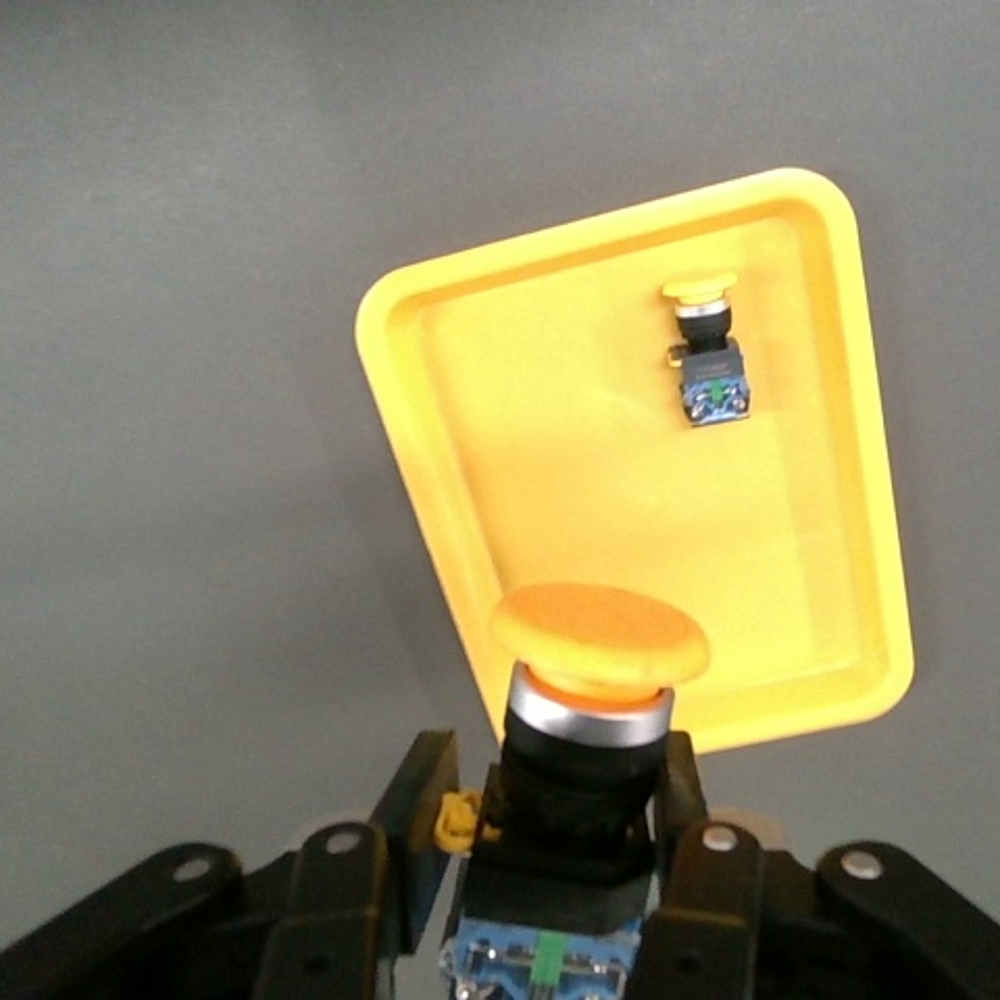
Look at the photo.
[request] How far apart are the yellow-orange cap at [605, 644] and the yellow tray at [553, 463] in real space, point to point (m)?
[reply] Looks like 0.351 m.
